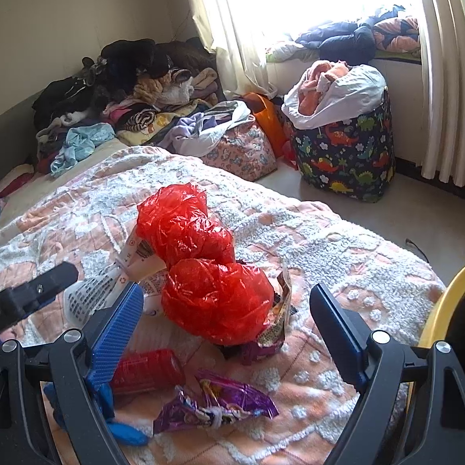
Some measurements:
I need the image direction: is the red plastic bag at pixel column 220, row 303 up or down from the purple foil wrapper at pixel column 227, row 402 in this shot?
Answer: Up
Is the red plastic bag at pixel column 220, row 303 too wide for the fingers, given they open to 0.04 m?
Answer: Yes
